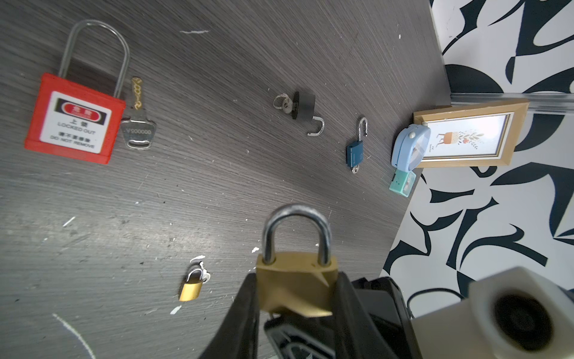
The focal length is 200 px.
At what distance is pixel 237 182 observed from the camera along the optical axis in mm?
236

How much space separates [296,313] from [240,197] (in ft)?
0.557

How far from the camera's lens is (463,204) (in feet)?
1.955

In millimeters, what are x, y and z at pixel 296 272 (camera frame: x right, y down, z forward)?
(1, 39, 83)

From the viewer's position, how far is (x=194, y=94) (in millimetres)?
186

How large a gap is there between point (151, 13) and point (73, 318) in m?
0.244

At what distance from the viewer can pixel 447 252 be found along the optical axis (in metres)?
0.588

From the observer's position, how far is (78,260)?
0.539 feet

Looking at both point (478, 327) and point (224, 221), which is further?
point (224, 221)

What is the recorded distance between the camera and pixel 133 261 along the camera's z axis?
0.621ft

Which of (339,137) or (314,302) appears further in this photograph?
(339,137)

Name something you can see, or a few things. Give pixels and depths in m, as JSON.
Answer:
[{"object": "red padlock", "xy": [74, 120], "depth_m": 0.129}, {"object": "brass padlock", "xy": [293, 270], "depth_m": 0.083}]

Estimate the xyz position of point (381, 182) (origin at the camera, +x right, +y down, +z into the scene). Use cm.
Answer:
(20.3, 2.5, 47.3)

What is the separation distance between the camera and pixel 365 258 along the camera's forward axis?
0.528 meters

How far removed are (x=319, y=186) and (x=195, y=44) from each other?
23.9 cm

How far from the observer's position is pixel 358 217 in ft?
1.458

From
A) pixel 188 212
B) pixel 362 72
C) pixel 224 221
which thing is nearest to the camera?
pixel 188 212

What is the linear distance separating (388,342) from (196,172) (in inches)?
7.87
